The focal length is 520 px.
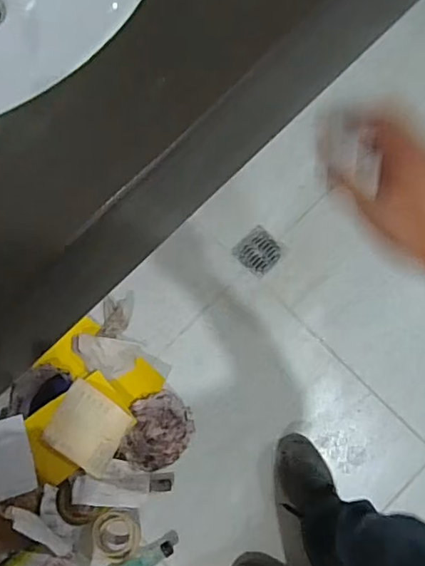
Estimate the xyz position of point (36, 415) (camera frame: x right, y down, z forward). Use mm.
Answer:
(-404, 307, 1176)

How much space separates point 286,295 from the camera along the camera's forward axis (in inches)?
51.28

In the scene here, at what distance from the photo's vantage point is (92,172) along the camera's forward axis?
1.675 feet

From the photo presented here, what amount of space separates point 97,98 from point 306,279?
0.888 meters

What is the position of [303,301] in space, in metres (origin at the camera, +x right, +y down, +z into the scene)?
(0.227, 0.050, 1.296)

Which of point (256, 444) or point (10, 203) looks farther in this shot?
point (256, 444)

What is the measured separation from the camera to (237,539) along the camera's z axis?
44.81 inches

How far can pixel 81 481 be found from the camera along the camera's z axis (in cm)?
113.8

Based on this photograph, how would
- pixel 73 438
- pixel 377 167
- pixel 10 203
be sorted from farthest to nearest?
pixel 73 438, pixel 10 203, pixel 377 167

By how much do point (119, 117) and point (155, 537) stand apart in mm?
959

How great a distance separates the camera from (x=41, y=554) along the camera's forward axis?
107.5cm

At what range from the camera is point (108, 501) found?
1132mm

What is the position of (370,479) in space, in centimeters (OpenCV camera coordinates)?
(36.4, 45.4, 117.5)

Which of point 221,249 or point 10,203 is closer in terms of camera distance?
point 10,203

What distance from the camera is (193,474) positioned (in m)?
1.179

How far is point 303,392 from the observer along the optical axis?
1217mm

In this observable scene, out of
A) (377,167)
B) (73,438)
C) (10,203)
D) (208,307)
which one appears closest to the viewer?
(377,167)

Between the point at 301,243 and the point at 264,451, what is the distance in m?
0.513

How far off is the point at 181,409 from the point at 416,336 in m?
0.573

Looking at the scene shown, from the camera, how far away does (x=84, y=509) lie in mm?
1126

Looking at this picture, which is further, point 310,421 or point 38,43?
point 310,421

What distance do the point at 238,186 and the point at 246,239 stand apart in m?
0.129

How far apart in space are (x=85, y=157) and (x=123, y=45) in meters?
0.108
